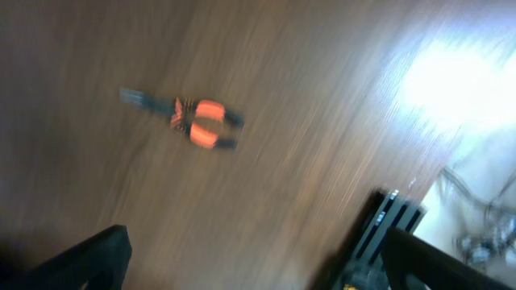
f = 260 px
[INFO] the pliers seen at x=205, y=109 approach depth from fingertips (mm): 262
[INFO] the pliers seen at x=205, y=109 lateral side relative to the gripper: left
